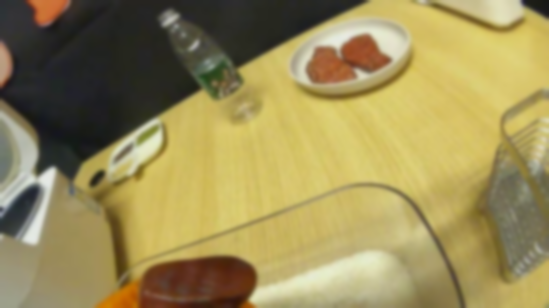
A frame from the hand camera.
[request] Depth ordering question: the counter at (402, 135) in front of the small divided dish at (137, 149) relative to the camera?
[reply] Yes.
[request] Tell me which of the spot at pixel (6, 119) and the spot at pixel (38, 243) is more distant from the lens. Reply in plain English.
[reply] That would be the spot at pixel (6, 119).
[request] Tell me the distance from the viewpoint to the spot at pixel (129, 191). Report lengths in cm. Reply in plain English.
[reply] 47.5 centimetres.
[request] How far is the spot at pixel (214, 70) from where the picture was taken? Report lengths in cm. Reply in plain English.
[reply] Maybe 37.7 centimetres.
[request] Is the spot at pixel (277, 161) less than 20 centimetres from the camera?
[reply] No.
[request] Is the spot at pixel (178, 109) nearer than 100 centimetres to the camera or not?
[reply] Yes.
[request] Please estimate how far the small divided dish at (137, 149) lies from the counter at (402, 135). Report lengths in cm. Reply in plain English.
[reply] About 50.8 centimetres apart.
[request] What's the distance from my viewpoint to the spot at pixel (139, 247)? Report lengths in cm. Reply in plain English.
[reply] Somewhere near 34.3 centimetres.
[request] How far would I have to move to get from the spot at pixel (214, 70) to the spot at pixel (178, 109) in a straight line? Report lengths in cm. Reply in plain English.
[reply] Around 29.9 centimetres, point to point.
